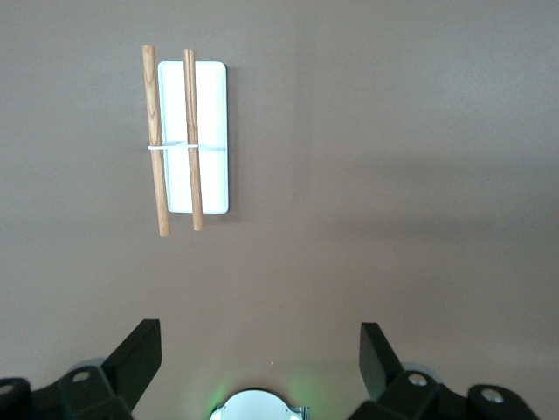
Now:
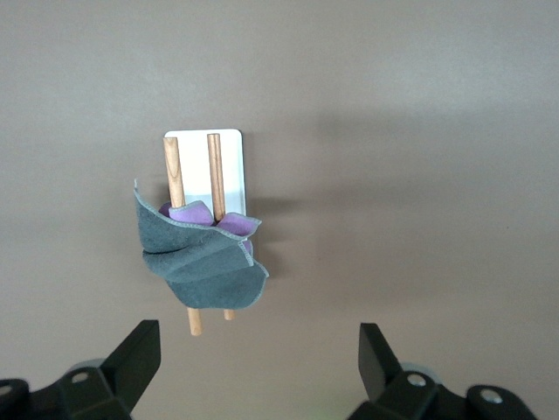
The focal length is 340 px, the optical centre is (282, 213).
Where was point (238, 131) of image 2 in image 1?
[222, 64]
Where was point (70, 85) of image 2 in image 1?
[80, 16]
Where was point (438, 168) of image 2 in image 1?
[416, 112]
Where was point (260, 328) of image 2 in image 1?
[237, 262]
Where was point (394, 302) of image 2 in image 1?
[369, 248]
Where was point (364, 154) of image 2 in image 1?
[342, 93]
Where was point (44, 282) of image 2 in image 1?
[49, 197]
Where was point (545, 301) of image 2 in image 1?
[531, 264]
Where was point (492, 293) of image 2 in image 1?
[472, 250]
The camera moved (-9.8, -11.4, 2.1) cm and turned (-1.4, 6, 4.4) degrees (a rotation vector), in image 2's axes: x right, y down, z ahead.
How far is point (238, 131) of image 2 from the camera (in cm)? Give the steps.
Match in image 1: (222, 64)
Lens distortion: small
Corrected for the turn = (222, 64) rotated by (1.4, -6, -4.4) degrees = (171, 57)
Parallax in y = 57 - 131 = -74 px
Pixels from centre = 57 - 213 = -156 px
Depth = (focal length * move down - pixels from centre * move ahead) / parallax = (340 * (-11.4) - (-156) * 2.1) / (-74) = (-3876 - (-327.6)) / (-74) = -3548.4 / (-74) = 48.0 cm
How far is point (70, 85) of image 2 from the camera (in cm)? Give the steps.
Match in image 1: (80, 16)
Lens distortion: small
Corrected for the turn = (80, 16) rotated by (1.4, -6, -4.4) degrees = (8, 8)
Parallax in y = 8 - 85 = -77 px
Pixels from centre = 8 - 213 = -205 px
Depth = (focal length * move down - pixels from centre * move ahead) / parallax = (340 * (-11.4) - (-205) * 2.1) / (-77) = (-3876 - (-430.5)) / (-77) = -3445.5 / (-77) = 44.7 cm
